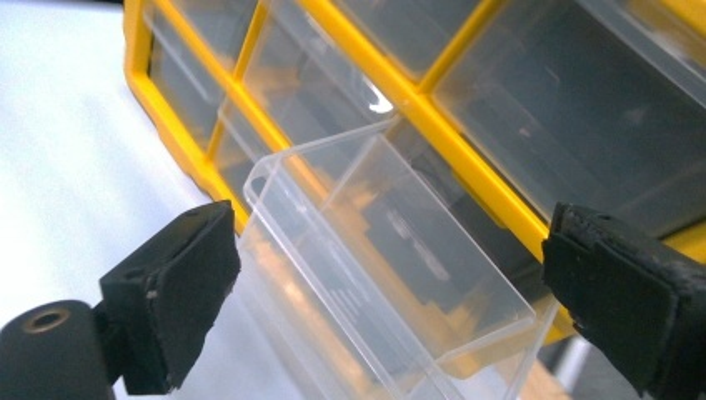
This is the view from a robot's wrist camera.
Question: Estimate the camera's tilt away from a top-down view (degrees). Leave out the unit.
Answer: 49

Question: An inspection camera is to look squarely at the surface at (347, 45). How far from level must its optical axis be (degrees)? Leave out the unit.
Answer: 6

